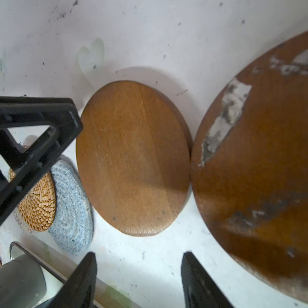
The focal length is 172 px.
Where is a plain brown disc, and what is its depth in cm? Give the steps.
Position in the image: (134, 160)
Edge pixels: (127, 234), (138, 82)
Size in the image = sqrt((138 - 127)**2 + (234 - 82)**2) = 152 px
Real size ~ 10.7 cm
Depth = focal length * real size / size in the image = 172 * 10.7 / 152 = 12.1 cm
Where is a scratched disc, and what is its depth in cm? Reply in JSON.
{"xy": [297, 160], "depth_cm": 7.3}
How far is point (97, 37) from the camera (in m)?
0.139
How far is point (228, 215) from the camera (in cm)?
9.3
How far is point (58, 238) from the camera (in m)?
0.223
